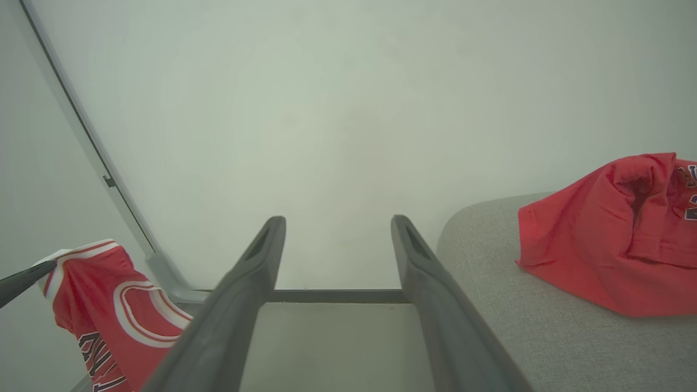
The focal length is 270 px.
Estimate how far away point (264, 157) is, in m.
0.648
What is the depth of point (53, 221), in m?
0.638
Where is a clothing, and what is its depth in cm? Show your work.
Position in the image: (608, 233)
Endpoints: (606, 165), (606, 307)
Size in pixels = 307 - 165 = 142 px
True size ≈ 13.2 cm
Distance = focal length * true size / size in pixels = 270 * 13.2 / 142 = 25.1 cm
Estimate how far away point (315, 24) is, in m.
0.485
